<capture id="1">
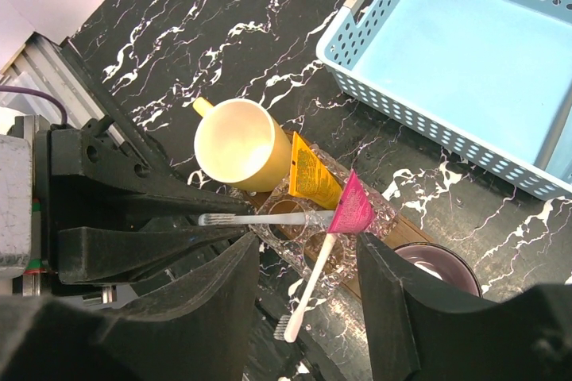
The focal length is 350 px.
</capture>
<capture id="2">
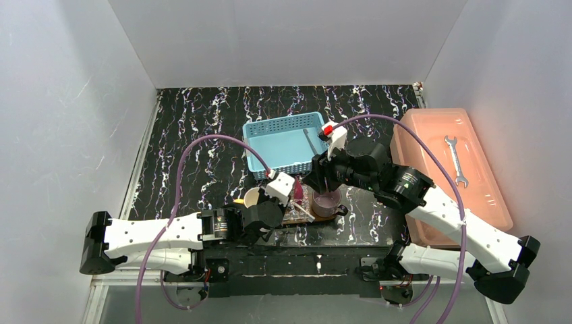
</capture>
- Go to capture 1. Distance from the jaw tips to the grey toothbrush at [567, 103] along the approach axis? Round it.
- about 22cm
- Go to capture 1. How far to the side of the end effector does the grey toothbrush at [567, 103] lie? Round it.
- 28cm right
